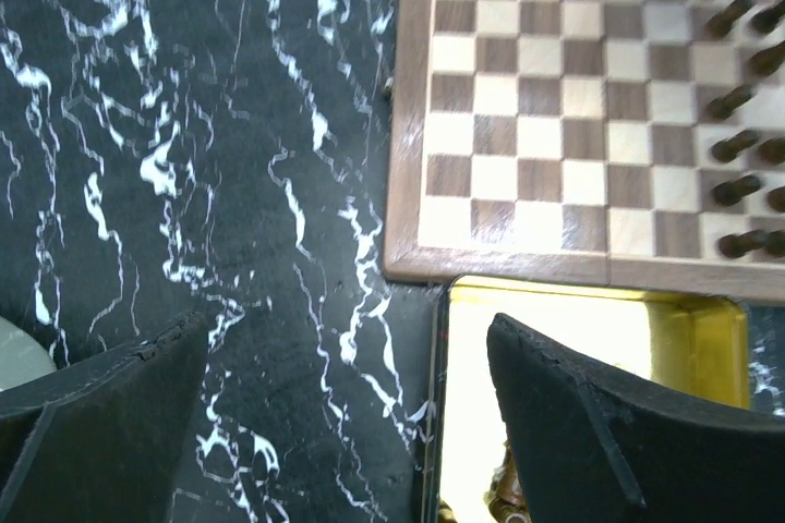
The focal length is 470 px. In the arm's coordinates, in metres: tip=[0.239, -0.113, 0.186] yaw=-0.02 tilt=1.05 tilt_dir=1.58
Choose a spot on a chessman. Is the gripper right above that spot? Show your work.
Chessman: pixel (777, 242)
Spot straight below the gripper: (362, 336)
Error right in the image ~ 0.257 m
Error up in the image ~ 0.057 m
Image right, in the arm's axes = (cos(yaw), sin(yaw)) = (cos(-0.02), sin(-0.02)) = (1.000, -0.020)
Image up, in the arm's axes = (-sin(yaw), cos(yaw)) = (0.020, 1.000)
Move = error right * image right + error up * image up = 0.257 * (1.000, -0.020) + 0.057 * (0.020, 1.000) = (0.258, 0.052) m
New position = tip + move = (0.239, -0.113) + (0.258, 0.052) = (0.497, -0.061) m
Distance to move = sqrt(0.258**2 + 0.052**2) = 0.263 m
Lined up (within 0.02 m)? 0.263 >= 0.02, so no
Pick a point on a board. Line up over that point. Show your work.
Board: pixel (556, 171)
Spot straight below the gripper: (362, 336)
Error right in the image ~ 0.130 m
Error up in the image ~ 0.108 m
Image right, in the arm's axes = (cos(yaw), sin(yaw)) = (cos(-0.02), sin(-0.02)) = (1.000, -0.020)
Image up, in the arm's axes = (-sin(yaw), cos(yaw)) = (0.020, 1.000)
Move = error right * image right + error up * image up = 0.130 * (1.000, -0.020) + 0.108 * (0.020, 1.000) = (0.132, 0.105) m
New position = tip + move = (0.239, -0.113) + (0.132, 0.105) = (0.371, -0.008) m
Distance to move = sqrt(0.132**2 + 0.105**2) = 0.169 m
Lined up before the move (within 0.02 m)? 0.169 >= 0.02, so no
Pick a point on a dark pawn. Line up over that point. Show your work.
Dark pawn: pixel (726, 149)
Spot straight below the gripper: (362, 336)
Error right in the image ~ 0.234 m
Error up in the image ~ 0.118 m
Image right, in the arm's axes = (cos(yaw), sin(yaw)) = (cos(-0.02), sin(-0.02)) = (1.000, -0.020)
Image up, in the arm's axes = (-sin(yaw), cos(yaw)) = (0.020, 1.000)
Move = error right * image right + error up * image up = 0.234 * (1.000, -0.020) + 0.118 * (0.020, 1.000) = (0.236, 0.113) m
New position = tip + move = (0.239, -0.113) + (0.236, 0.113) = (0.475, 0.000) m
Distance to move = sqrt(0.236**2 + 0.113**2) = 0.262 m
Lined up before the move (within 0.02 m)? 0.262 >= 0.02, so no
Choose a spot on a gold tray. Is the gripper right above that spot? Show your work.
Gold tray: pixel (672, 337)
Spot straight below the gripper: (362, 336)
Error right in the image ~ 0.204 m
Error up in the image ~ 0.000 m
Image right, in the arm's axes = (cos(yaw), sin(yaw)) = (cos(-0.02), sin(-0.02)) = (1.000, -0.020)
Image up, in the arm's axes = (-sin(yaw), cos(yaw)) = (0.020, 1.000)
Move = error right * image right + error up * image up = 0.204 * (1.000, -0.020) + 0.000 * (0.020, 1.000) = (0.204, -0.004) m
New position = tip + move = (0.239, -0.113) + (0.204, -0.004) = (0.443, -0.117) m
Distance to move = sqrt(0.204**2 + (-0.004)**2) = 0.204 m
Lined up (within 0.02 m)? 0.204 >= 0.02, so no
